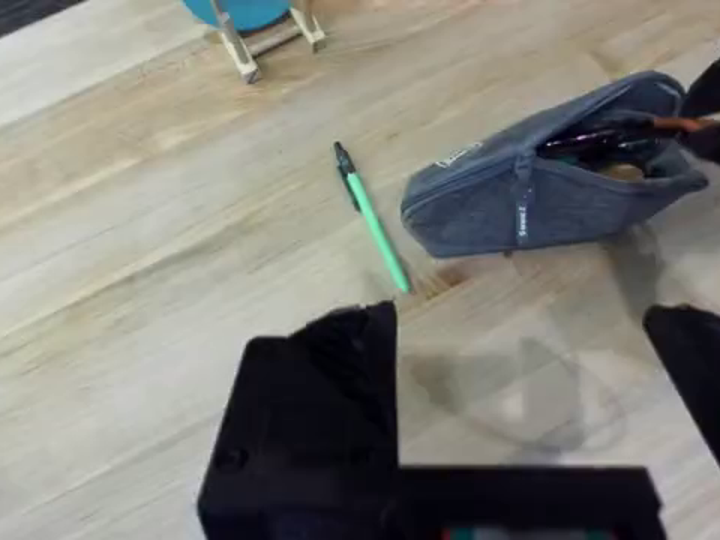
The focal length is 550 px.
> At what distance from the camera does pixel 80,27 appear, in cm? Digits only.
53.6
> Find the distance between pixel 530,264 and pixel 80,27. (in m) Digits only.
0.471
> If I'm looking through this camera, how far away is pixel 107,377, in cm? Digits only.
45.8
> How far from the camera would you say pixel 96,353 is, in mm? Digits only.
463
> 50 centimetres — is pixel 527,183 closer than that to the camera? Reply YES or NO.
YES
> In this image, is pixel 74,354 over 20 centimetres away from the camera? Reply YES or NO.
YES
